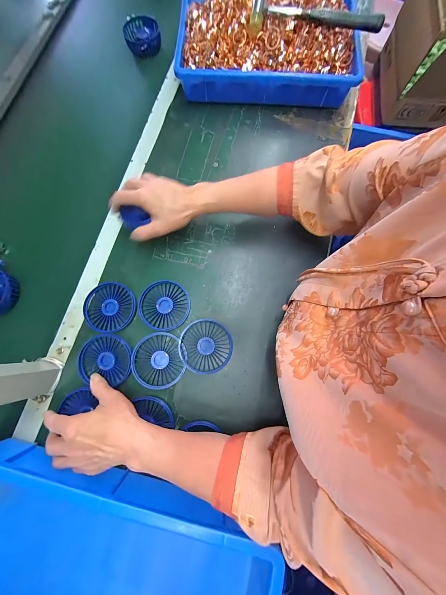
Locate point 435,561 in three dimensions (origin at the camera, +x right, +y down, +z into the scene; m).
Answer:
(0.101, 0.126, 0.100)

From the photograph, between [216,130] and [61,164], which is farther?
[61,164]

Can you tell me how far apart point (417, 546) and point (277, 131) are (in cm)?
59.2

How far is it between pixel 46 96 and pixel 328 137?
72.6 centimetres

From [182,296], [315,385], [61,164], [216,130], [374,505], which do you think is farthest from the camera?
[61,164]

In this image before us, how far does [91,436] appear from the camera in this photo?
10.25 inches

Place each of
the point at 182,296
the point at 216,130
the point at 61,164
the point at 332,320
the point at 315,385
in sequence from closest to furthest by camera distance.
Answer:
1. the point at 315,385
2. the point at 332,320
3. the point at 182,296
4. the point at 216,130
5. the point at 61,164

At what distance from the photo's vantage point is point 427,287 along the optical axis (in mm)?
151

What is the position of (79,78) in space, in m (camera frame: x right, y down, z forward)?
(-0.364, -0.554, 0.530)

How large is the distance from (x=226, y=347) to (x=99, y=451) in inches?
8.48

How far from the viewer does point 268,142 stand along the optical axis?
446 millimetres

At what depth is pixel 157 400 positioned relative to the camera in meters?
0.331

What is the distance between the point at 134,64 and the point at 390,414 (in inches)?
32.43

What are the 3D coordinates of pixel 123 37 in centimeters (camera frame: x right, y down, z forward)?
(-23.7, -61.8, 49.6)

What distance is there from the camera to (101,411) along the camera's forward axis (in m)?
0.278

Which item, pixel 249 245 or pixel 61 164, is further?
pixel 61 164

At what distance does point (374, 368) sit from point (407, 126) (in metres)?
0.928

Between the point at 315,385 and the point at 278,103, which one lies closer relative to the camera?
the point at 315,385

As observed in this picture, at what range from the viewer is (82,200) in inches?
28.86

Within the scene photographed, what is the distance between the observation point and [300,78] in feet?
1.302

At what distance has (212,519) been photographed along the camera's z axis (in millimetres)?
253

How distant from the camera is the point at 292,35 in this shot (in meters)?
0.407

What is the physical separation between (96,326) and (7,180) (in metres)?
0.655
